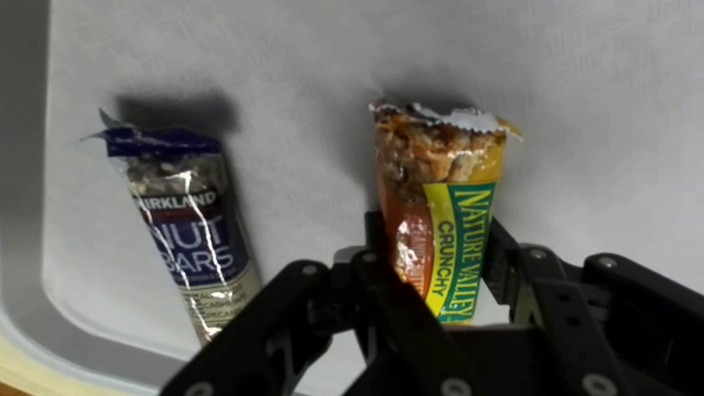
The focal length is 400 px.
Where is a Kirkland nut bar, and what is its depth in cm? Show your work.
Position in the image: (169, 160)
Edge pixels: (149, 230), (227, 190)
Apparent size = √((227 - 149)² + (230 - 190)²) = 88 px
Real size ≈ 3.5 cm
Distance from the camera = focal length · real size / apparent size = 400 · 3.5 / 88 = 15.9 cm
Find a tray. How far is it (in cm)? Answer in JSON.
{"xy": [260, 72], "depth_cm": 14.1}
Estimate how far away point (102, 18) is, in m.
0.133
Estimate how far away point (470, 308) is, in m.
0.156
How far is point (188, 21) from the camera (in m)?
0.133
